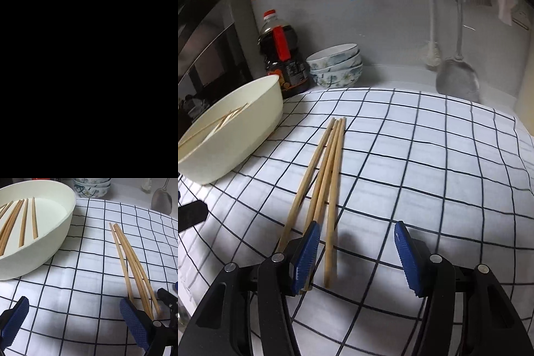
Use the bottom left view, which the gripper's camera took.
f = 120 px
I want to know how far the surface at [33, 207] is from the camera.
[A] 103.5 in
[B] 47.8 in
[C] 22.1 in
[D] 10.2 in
D
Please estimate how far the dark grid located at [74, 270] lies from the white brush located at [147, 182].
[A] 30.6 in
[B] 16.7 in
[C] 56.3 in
B
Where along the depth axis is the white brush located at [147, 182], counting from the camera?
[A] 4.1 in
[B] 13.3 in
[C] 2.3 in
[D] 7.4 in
B
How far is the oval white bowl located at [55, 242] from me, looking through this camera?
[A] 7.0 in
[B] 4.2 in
A
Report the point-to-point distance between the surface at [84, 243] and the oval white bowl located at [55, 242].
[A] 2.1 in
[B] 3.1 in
B
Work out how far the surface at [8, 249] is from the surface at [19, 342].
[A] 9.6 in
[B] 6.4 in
B
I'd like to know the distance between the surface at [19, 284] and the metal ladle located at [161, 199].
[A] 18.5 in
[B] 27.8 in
A
